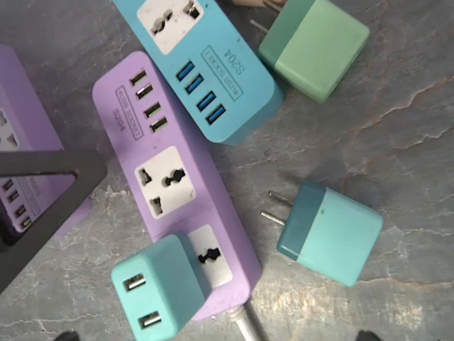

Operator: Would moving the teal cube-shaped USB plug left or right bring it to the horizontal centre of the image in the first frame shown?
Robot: right
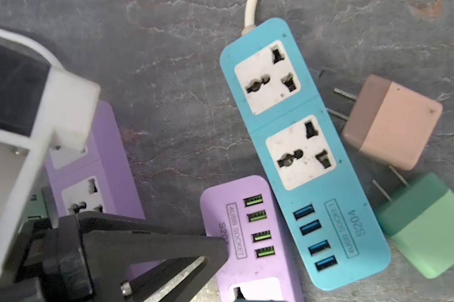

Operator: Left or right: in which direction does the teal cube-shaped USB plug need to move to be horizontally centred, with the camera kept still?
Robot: left
